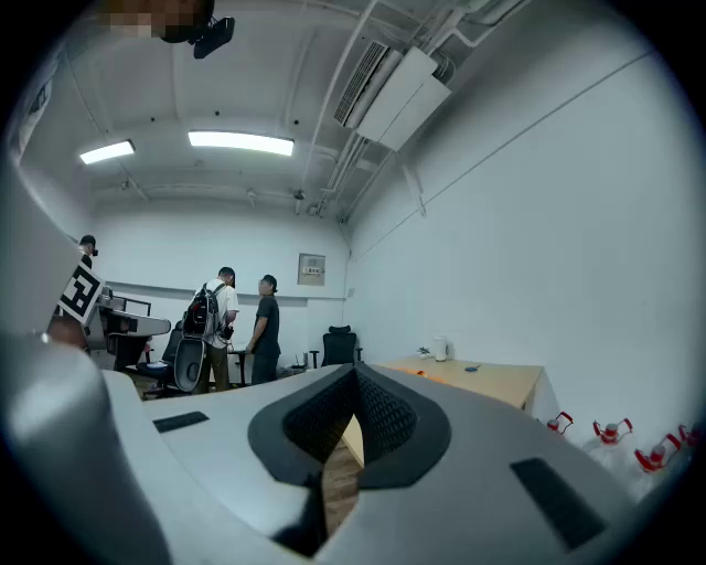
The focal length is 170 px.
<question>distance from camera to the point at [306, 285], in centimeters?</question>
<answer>Roughly 261.6 centimeters.</answer>
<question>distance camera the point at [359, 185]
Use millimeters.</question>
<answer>Roughly 2530 millimeters.</answer>
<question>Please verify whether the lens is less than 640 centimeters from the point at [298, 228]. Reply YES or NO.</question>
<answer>YES.</answer>
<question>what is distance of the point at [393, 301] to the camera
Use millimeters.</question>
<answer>Roughly 1810 millimeters.</answer>
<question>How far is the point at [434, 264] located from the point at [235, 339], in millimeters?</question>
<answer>Roughly 2674 millimeters.</answer>
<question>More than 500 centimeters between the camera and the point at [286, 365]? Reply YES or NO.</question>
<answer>NO.</answer>
